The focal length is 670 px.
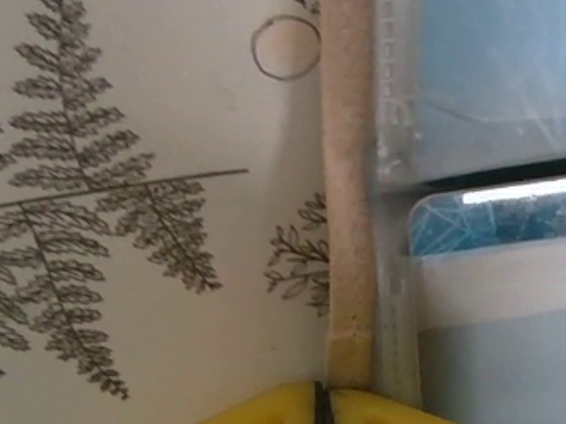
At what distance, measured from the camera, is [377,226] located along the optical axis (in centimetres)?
8.7

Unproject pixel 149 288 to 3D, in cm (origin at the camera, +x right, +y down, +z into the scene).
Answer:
(-1.7, 1.0, 8.8)

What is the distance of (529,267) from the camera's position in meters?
0.086

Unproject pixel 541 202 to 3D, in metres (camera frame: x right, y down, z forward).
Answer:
(0.033, -0.001, 0.083)

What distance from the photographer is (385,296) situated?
89mm

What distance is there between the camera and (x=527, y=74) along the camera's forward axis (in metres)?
0.083

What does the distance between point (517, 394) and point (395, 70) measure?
4.9cm

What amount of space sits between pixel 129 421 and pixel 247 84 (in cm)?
4.8

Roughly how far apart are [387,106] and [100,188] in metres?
0.037

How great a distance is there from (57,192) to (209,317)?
0.025m

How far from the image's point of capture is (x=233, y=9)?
0.260ft

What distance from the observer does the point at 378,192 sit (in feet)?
0.282

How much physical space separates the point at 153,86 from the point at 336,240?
0.030m

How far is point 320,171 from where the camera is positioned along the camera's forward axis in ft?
0.282

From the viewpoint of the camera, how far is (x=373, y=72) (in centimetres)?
8.2

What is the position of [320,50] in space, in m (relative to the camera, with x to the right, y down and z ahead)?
(0.005, -0.020, 0.082)

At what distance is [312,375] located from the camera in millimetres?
94
